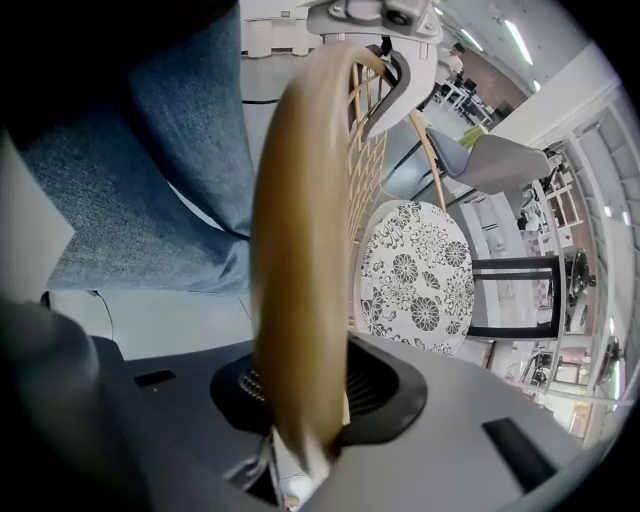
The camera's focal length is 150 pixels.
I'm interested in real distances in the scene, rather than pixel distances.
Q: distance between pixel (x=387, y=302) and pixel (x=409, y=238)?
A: I get 17.0 cm.
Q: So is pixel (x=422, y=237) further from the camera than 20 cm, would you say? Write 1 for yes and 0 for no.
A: 1
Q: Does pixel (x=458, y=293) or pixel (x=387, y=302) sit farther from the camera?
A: Pixel (x=458, y=293) lies farther out.
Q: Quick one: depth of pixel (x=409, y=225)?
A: Pixel (x=409, y=225) sits about 34.1 cm away.
